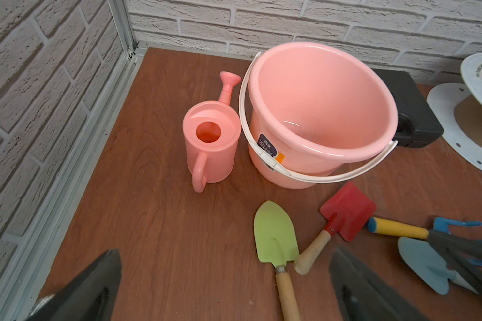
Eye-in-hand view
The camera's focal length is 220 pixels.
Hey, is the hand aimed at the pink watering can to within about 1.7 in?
no
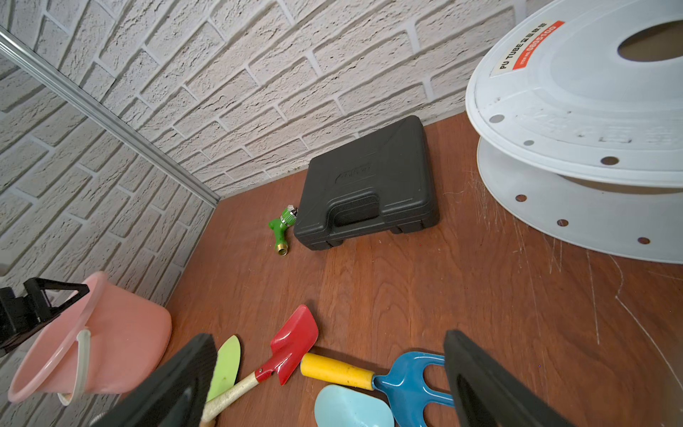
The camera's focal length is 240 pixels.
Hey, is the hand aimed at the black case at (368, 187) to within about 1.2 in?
no
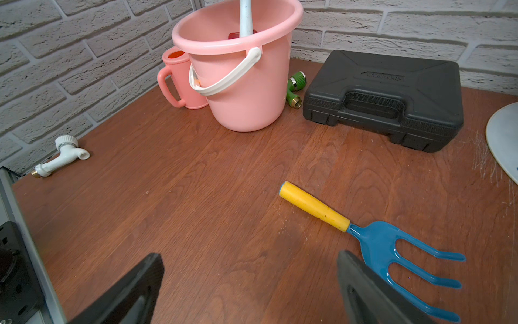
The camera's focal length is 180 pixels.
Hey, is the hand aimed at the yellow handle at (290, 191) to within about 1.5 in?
no
